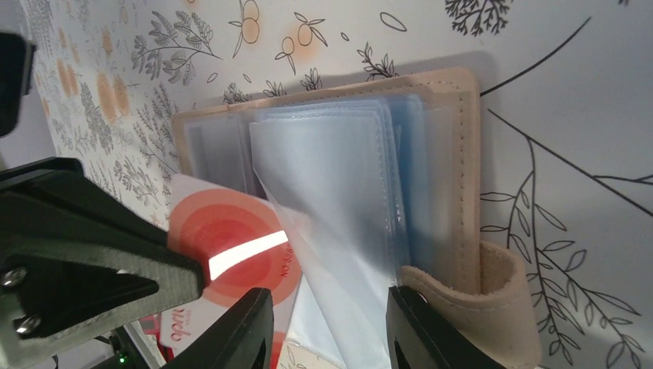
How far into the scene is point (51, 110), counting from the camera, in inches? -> Close to 18 in.
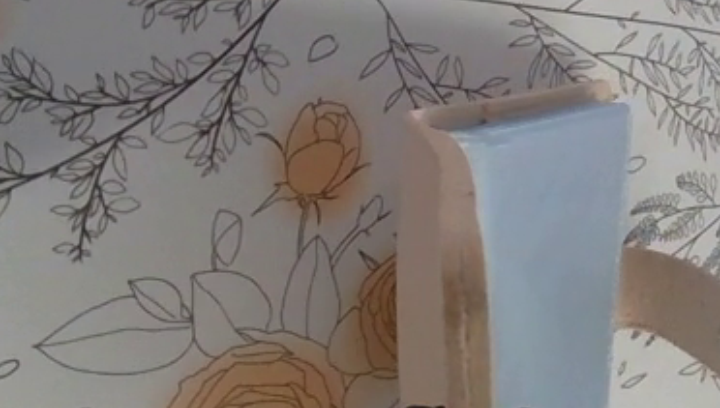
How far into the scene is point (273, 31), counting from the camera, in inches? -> Close to 6 in.
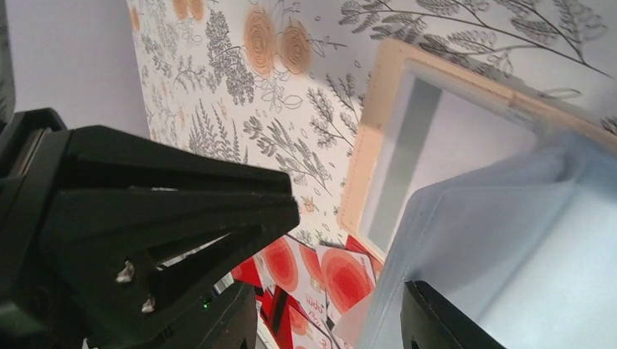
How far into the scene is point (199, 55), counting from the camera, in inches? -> Close to 13 in.
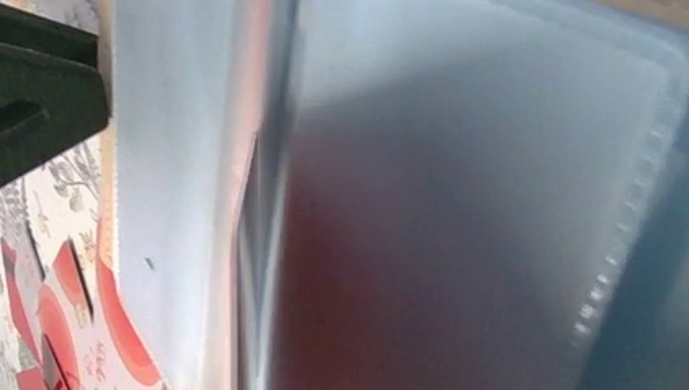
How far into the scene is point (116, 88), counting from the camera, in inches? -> Close to 6 in.
